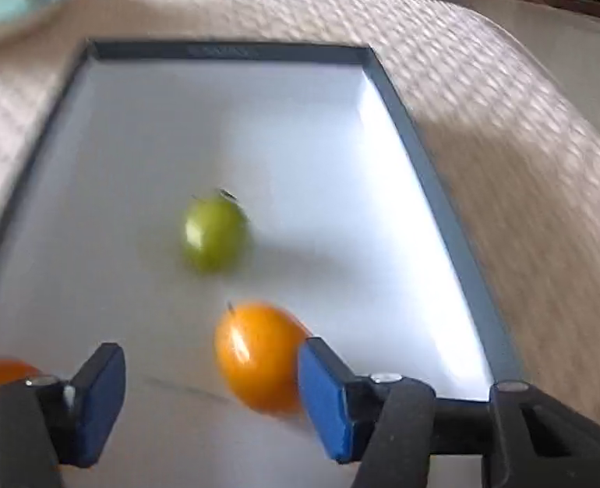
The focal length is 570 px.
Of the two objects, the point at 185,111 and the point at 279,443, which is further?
the point at 185,111

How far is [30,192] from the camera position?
24.1cm

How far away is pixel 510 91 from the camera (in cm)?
41.4

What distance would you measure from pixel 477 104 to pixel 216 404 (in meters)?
0.294

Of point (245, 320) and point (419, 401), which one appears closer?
point (419, 401)

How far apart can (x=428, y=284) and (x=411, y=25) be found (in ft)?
1.113

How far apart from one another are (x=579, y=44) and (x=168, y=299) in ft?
7.695

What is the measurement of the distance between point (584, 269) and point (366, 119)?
0.151 m

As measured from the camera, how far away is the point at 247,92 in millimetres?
331

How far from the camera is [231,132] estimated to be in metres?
0.314

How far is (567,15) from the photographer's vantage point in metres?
2.321

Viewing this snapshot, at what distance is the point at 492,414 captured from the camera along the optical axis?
8.7 cm

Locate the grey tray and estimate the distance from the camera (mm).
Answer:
(426, 173), 244 mm

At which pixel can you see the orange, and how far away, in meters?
(260, 356), 0.171 meters

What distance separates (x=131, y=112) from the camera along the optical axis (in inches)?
12.22

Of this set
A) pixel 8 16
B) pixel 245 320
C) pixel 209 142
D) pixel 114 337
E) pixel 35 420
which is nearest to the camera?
pixel 35 420

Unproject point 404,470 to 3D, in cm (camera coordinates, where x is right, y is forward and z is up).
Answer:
(1.4, 7.0, -2.9)

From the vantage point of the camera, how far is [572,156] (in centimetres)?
35.2

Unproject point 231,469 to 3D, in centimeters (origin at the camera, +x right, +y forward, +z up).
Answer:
(-2.0, 17.3, -7.2)
